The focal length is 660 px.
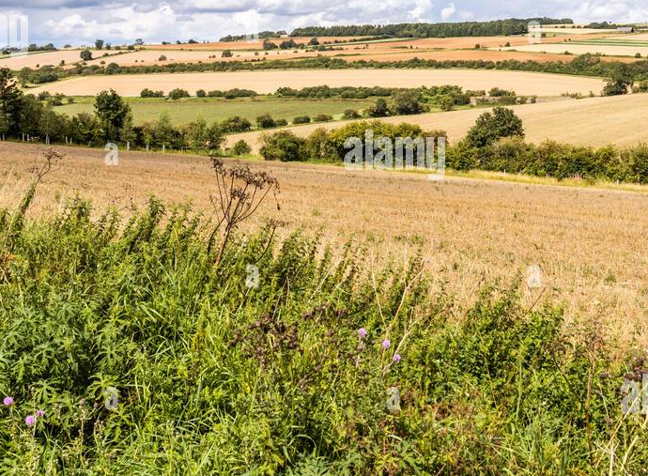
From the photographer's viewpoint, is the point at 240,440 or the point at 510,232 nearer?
the point at 240,440

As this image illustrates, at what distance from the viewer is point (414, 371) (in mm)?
5294

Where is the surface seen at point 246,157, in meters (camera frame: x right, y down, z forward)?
(-6.73, -7.23, 59.29)

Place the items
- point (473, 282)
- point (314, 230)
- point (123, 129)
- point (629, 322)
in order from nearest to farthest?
point (629, 322) → point (473, 282) → point (314, 230) → point (123, 129)

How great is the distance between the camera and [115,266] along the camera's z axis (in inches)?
255

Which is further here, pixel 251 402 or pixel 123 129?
pixel 123 129

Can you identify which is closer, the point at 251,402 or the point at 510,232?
the point at 251,402

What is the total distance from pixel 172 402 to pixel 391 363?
155cm

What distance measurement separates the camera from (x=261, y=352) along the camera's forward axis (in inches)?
187

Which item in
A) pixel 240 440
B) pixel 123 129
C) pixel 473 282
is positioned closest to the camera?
pixel 240 440

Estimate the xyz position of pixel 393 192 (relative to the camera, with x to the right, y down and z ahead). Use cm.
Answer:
(381, -244, 3515)

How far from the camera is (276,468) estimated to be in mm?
3881

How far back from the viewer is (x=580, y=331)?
261 inches

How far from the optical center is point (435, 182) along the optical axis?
42.4 metres

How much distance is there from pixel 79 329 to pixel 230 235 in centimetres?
296

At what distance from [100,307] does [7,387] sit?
45.0 inches

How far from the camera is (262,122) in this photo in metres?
69.3

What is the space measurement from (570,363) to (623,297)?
8403mm

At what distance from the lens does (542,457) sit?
4093 millimetres

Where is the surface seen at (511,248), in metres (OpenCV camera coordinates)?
(5.58, 0.31, 19.15)

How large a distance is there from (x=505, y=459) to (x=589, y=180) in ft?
156

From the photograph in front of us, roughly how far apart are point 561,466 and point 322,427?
1.49 m

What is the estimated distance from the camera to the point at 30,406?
4459 mm
